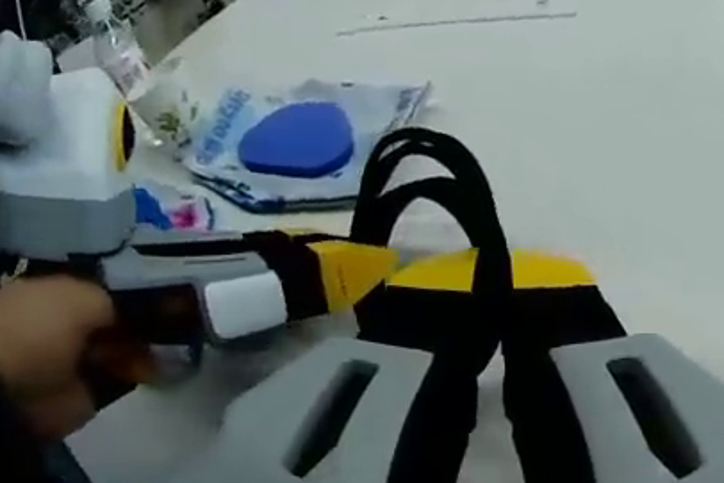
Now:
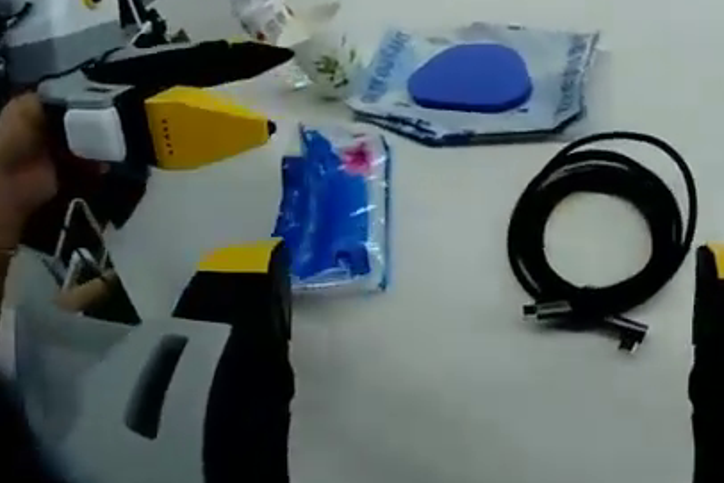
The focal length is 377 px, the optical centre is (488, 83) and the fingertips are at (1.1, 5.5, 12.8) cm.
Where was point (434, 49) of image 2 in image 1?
[269, 108]
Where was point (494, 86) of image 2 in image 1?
[315, 148]
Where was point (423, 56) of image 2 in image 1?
[258, 115]
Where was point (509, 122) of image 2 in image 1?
[320, 187]
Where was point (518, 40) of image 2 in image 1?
[348, 97]
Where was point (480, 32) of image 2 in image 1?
[314, 91]
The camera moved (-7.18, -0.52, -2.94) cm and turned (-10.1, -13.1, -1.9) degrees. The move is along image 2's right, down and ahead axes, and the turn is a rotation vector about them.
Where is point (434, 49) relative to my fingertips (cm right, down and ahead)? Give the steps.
Same point in image 1: (269, 108)
Lens distortion: too large to triangulate
Depth by eye ≈ 36.5 cm
Right of the camera = (x - centre x) * depth / focal length = (434 - 488) * 36.5 / 377 = -5.2 cm
Down from the camera = (y - centre y) * depth / focal length = (49 - 83) * 36.5 / 377 = -3.3 cm
Offset = (right, down, depth) - fingertips = (-5.2, -3.3, 36.5) - (1.1, 5.5, 12.8) = (-6.3, -8.8, 23.7) cm
If I closed now, would that point be between the fingertips? no
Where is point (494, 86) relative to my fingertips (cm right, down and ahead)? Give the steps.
Same point in image 1: (315, 148)
Lens distortion: too large to triangulate
Depth by eye ≈ 30.6 cm
Right of the camera = (x - centre x) * depth / focal length = (494 - 488) * 30.6 / 377 = 0.5 cm
Down from the camera = (y - centre y) * depth / focal length = (86 - 83) * 30.6 / 377 = 0.2 cm
Offset = (right, down, depth) - fingertips = (0.5, 0.2, 30.6) - (1.1, 5.5, 12.8) = (-0.6, -5.3, 17.8) cm
If I closed now, would that point be between the fingertips? no
